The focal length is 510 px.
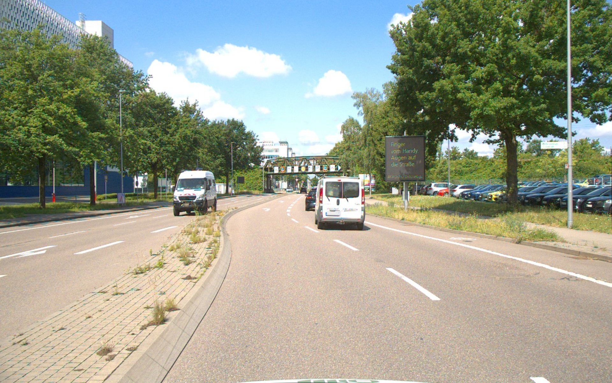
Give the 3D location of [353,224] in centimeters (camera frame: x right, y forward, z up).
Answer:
(167, 1999, -132)

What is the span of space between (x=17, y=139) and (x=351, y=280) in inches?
1398

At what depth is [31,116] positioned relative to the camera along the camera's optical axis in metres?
38.6

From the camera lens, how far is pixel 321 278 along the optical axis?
29.2 ft

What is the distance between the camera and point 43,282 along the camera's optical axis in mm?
8917

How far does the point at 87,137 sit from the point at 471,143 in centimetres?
2956

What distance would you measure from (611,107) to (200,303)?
82.6 feet

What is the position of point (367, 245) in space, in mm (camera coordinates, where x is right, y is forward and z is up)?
(1612, 14635, -1539)

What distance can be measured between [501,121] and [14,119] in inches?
1320

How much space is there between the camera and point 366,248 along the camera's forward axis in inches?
540

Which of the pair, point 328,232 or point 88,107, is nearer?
point 328,232

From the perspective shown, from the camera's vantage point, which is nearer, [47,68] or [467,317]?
[467,317]

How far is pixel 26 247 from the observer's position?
52.4 ft

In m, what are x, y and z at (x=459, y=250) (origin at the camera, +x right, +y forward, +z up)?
(3.93, 13.65, -1.56)

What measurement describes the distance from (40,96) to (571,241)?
3767cm

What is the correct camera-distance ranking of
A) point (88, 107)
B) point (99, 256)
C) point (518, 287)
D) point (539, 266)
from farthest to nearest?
point (88, 107)
point (99, 256)
point (539, 266)
point (518, 287)

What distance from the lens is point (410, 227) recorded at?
2276 cm

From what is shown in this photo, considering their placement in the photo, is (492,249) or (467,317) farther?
(492,249)

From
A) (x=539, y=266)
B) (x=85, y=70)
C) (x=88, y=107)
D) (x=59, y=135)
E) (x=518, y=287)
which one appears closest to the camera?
(x=518, y=287)

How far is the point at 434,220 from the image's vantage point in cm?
2289

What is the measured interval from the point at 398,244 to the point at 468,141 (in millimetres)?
17671

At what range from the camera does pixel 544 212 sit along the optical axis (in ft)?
85.6

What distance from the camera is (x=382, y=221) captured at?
86.6 ft
